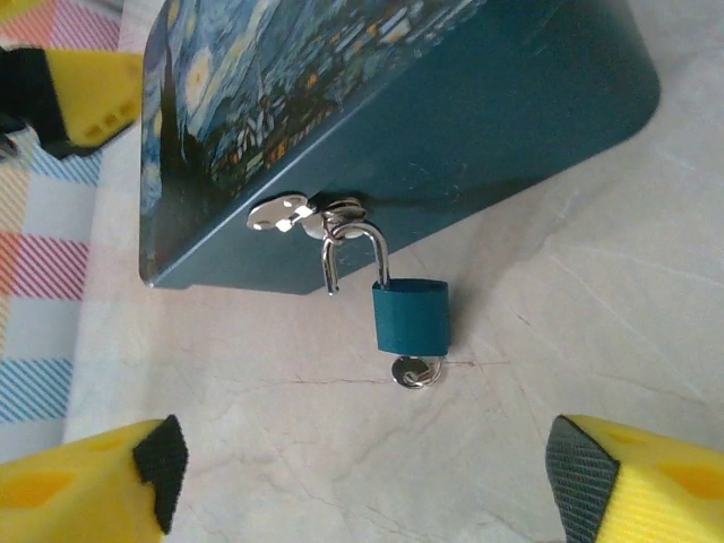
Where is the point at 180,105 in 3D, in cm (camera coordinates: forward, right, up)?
(16.4, -6.6, 6.2)

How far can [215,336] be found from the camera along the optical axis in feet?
0.946

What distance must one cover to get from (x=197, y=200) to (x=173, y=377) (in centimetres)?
23.6

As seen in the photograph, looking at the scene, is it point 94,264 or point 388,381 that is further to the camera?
point 94,264

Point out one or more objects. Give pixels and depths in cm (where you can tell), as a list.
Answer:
- shackle (353, 240)
- key (414, 372): 15.7 cm
- silvery latch (283, 213): 12.2 cm
- padlock (411, 319): 13.8 cm
- tin (453, 125): 10.1 cm

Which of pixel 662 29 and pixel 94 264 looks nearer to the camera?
pixel 662 29

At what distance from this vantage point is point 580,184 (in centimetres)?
12.7

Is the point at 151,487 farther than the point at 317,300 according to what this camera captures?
No

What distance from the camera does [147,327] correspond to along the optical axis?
15.37 inches

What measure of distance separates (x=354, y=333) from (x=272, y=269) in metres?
0.046

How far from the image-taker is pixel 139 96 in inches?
10.05

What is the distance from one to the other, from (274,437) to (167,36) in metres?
0.191

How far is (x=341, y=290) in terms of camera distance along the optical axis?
0.656 feet

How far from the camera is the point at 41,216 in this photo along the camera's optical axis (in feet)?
2.059

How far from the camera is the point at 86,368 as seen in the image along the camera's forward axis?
0.541 m

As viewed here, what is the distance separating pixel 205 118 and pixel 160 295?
0.271m

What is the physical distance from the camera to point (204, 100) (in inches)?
5.76

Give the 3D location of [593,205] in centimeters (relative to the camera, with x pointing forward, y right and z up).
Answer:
(12.3, 6.6, 1.9)
